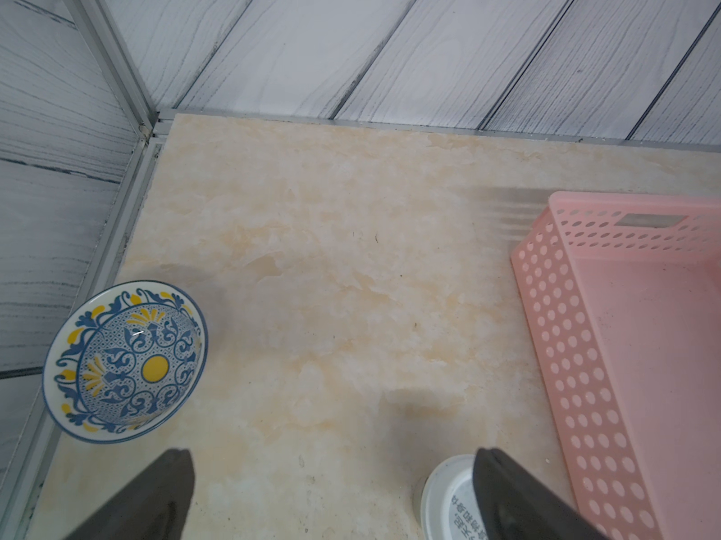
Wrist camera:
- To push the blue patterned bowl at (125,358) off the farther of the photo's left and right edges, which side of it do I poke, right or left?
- Left
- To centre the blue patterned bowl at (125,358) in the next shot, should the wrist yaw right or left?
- Left
